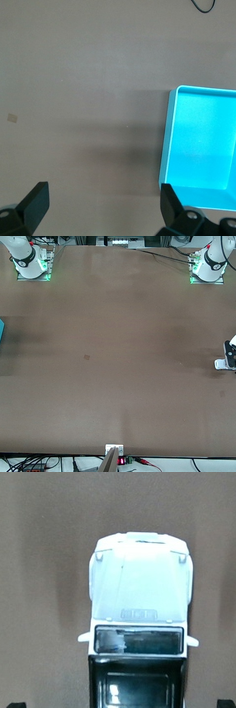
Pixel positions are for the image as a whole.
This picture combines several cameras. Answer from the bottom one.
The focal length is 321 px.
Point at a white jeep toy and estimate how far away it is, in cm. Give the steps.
Position in the image: (139, 659)
Opposite edges: (88, 657), (187, 657)
Apparent span = 187 − 88 = 99 px
True span ≈ 4.3 cm
Distance = focal length × true span ÷ apparent span = 321 × 4.3 ÷ 99 = 13.9 cm
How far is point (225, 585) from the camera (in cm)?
18.0
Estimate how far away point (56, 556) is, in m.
0.178
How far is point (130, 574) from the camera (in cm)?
14.7
